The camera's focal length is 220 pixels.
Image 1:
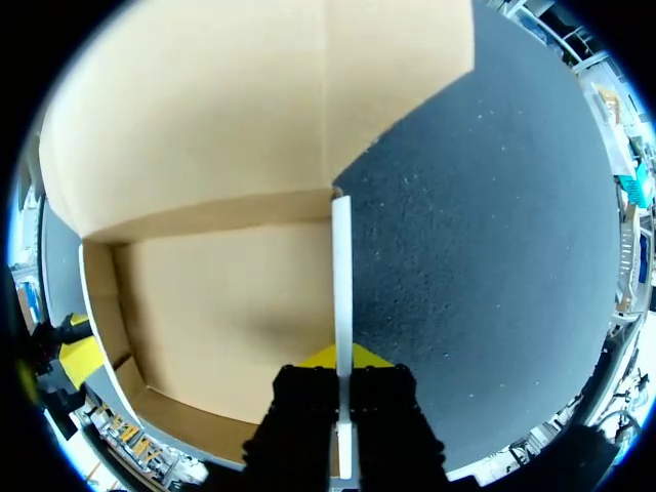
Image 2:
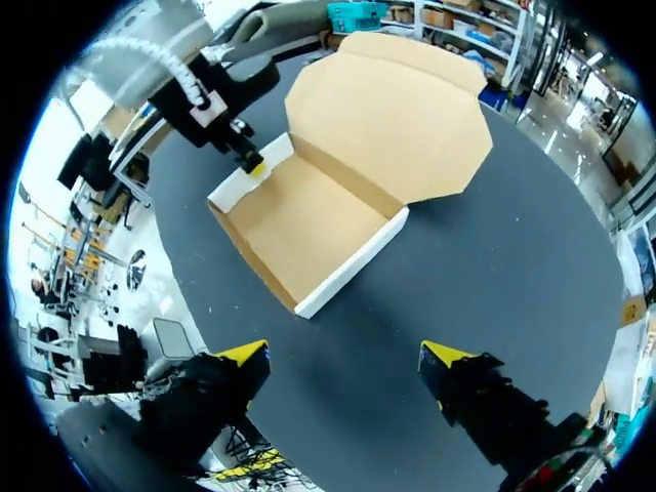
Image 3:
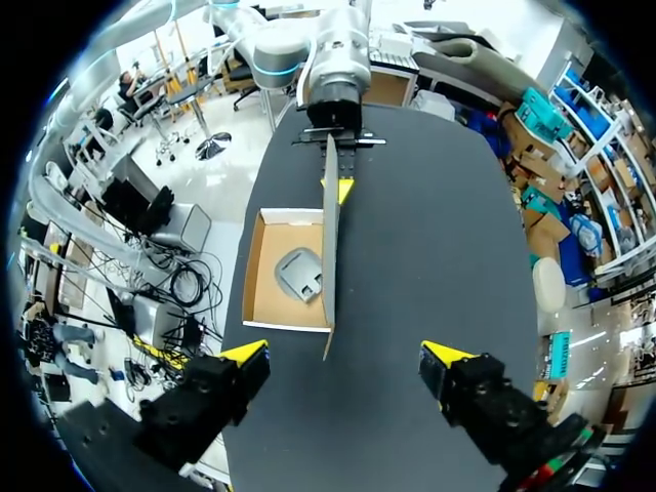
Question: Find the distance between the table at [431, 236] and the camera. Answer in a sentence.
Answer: The distance from the camera to the table at [431, 236] is 40.6 centimeters.

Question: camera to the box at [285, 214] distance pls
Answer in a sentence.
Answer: From the viewpoint of this photo, the box at [285, 214] is 36.5 centimeters away.

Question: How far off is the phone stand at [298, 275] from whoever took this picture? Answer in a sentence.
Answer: From the viewpoint of this photo, the phone stand at [298, 275] is 34.3 centimeters away.

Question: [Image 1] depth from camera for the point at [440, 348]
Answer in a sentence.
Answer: The z-distance from the camera to the point at [440, 348] is 11.2 centimeters.

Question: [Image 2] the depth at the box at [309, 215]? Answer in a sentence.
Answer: The box at [309, 215] lies at roughly 24.9 centimeters from the camera.

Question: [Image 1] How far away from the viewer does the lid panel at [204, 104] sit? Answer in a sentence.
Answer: The distance from the camera to the lid panel at [204, 104] is 9.2 centimeters.

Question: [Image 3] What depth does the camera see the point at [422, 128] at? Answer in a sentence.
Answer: The z-distance from the camera to the point at [422, 128] is 52.6 centimeters.

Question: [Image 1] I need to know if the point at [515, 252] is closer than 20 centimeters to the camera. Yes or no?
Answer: yes

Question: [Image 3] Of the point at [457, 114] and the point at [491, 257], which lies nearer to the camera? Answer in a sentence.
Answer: Weighing the point at [457, 114] against the point at [491, 257] for camera distance, the nearer is the point at [491, 257].

